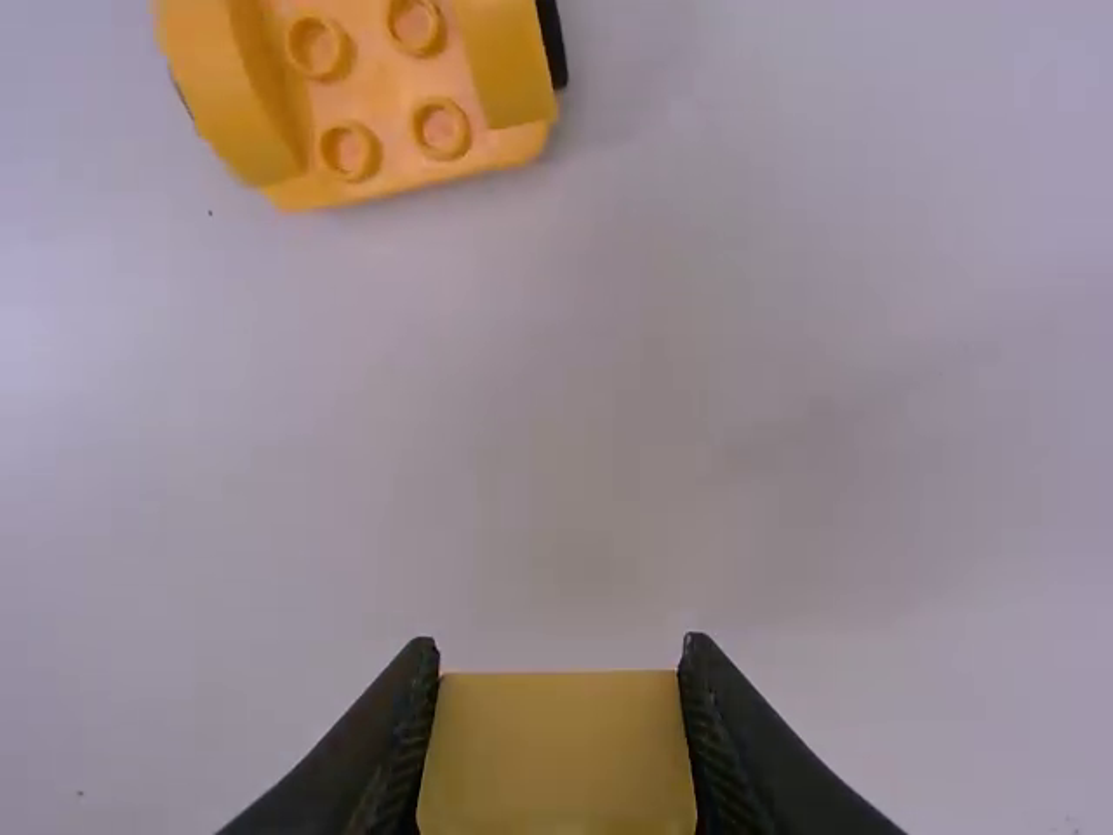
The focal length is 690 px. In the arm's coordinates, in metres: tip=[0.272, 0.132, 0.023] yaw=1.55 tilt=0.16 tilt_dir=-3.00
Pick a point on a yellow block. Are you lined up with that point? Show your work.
Yellow block: pixel (557, 752)
Spot straight below the gripper: (563, 675)
Gap right in the image: about 0.000 m
Gap up in the image: about -0.001 m
Image right, in the arm's axes = (cos(yaw), sin(yaw)) = (cos(1.55), sin(1.55)) = (0.021, 1.000)
Image up, in the arm's axes = (-sin(yaw), cos(yaw)) = (-1.000, 0.021)
Move = gap right * image right + gap up * image up = 0.000 * (0.021, 1.000) + (-0.001) * (-1.000, 0.021) = (0.001, 0.000) m
New position = tip + move = (0.272, 0.132) + (0.001, 0.000) = (0.273, 0.132) m
Length of the move = sqrt(0.001^2 + 0.000^2) = 0.001 m
Lined up (within 0.02 m)? 0.001 < 0.02, so yes
